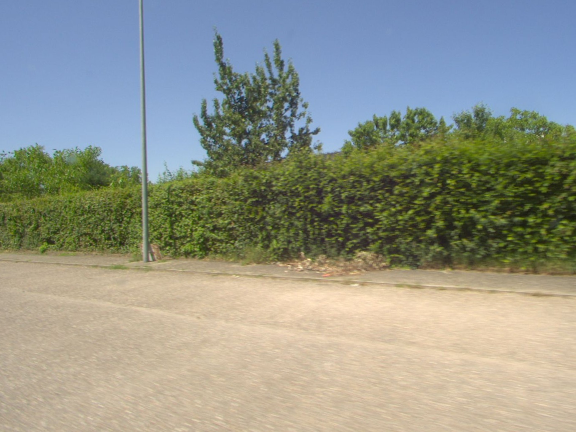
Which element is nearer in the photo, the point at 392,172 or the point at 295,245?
the point at 392,172

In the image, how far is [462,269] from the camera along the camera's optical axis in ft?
24.7

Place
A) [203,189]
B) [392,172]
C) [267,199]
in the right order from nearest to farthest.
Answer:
[392,172], [267,199], [203,189]

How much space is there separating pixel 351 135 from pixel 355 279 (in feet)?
42.8

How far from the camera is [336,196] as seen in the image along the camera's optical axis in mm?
9153

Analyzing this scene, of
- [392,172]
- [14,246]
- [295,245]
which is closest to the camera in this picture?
[392,172]

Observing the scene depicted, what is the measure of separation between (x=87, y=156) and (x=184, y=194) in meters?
9.53

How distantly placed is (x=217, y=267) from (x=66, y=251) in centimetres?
901

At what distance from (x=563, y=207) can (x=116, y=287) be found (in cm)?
851

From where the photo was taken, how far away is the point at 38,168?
780 inches

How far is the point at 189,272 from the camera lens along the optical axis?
9867 millimetres

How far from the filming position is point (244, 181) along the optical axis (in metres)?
10.7

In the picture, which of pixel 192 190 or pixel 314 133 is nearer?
pixel 192 190

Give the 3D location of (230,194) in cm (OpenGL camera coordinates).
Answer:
(-148, 55, -1103)

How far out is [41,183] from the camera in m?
20.4

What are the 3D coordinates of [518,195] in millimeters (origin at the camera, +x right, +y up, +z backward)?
(4160, 357, -7126)

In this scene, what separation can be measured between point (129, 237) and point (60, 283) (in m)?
4.36

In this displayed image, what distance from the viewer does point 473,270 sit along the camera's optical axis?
7.40 m

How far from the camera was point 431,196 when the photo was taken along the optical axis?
7.88 metres

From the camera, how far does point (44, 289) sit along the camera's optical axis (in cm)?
918

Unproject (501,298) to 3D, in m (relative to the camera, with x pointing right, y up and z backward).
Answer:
(3.04, -1.13, -5.62)

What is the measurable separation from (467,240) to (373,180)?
2235 mm

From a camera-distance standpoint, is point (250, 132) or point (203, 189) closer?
point (203, 189)
